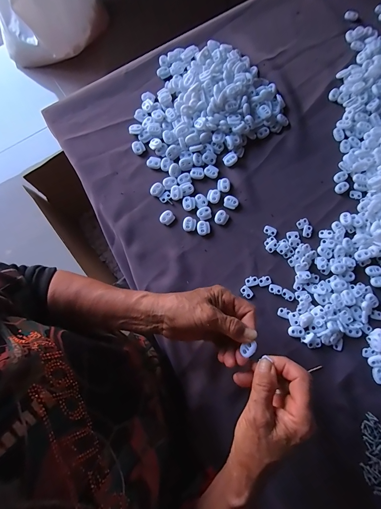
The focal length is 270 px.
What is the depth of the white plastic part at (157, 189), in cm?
41.0
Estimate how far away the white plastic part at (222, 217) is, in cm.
40.0
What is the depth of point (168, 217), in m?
0.400
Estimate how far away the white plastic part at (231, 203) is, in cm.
40.4
